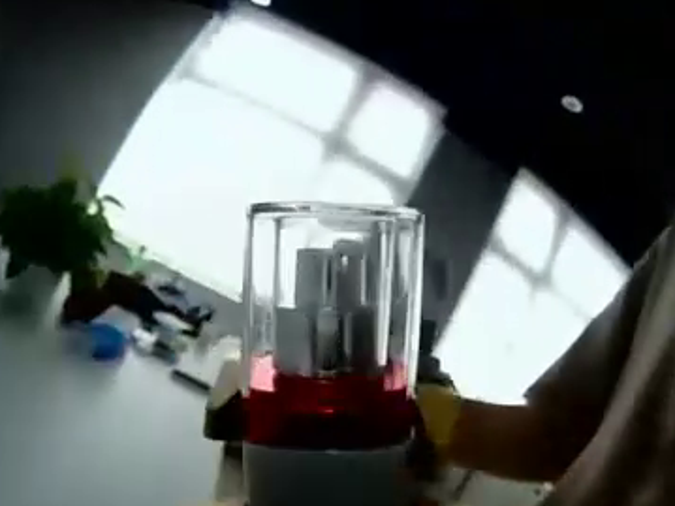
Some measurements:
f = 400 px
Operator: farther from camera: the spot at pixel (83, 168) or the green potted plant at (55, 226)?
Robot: the spot at pixel (83, 168)
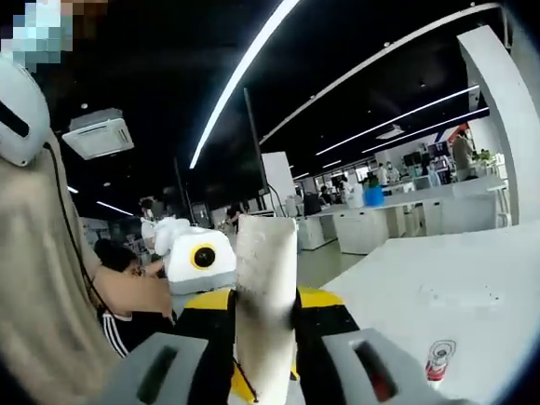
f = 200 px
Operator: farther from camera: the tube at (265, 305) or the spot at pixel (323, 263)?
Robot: the spot at pixel (323, 263)
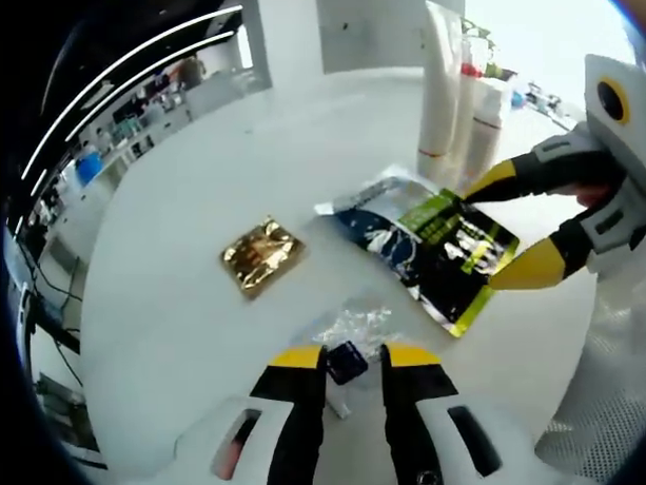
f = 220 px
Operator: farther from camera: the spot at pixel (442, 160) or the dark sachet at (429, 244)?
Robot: the spot at pixel (442, 160)
